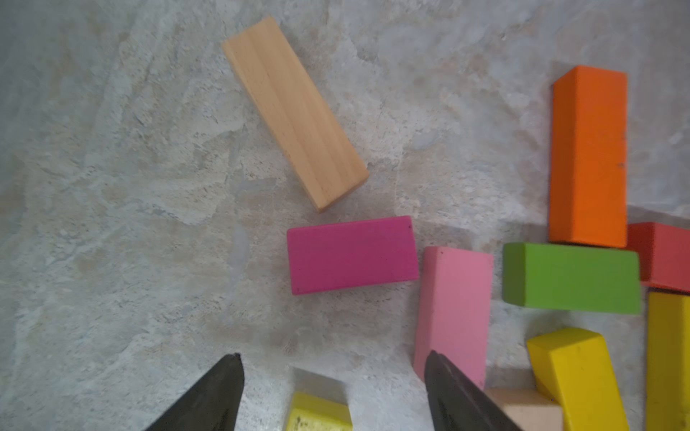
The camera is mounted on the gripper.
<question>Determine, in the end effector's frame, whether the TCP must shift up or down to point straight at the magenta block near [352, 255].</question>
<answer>up</answer>
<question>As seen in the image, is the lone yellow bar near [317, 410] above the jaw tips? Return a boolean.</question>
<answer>False</answer>
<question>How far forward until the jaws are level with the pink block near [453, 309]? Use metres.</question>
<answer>0.017</answer>
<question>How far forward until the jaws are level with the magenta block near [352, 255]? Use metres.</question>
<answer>0.027</answer>
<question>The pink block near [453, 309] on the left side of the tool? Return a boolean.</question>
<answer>False</answer>
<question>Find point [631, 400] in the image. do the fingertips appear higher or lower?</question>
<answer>Higher</answer>
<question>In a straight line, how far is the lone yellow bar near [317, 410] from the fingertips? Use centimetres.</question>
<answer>2.8</answer>
